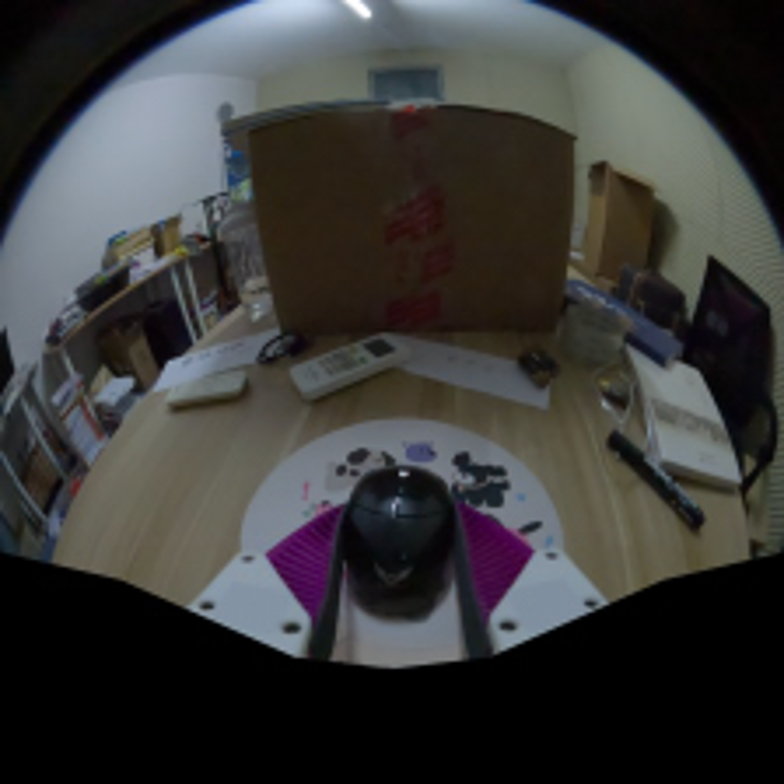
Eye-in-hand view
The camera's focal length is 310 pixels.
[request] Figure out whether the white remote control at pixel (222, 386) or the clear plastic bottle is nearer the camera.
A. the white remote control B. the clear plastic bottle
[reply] A
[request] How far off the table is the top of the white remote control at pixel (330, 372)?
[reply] 0.015 m
